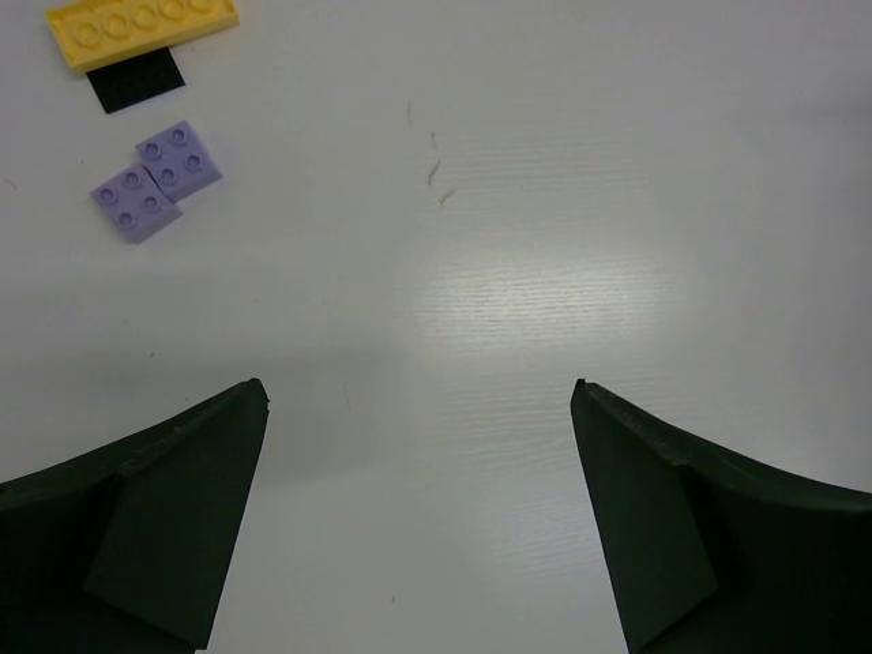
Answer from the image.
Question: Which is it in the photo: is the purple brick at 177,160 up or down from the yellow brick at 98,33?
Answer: down

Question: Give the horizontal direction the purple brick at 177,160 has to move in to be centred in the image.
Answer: right

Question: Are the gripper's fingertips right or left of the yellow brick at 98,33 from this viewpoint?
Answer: right

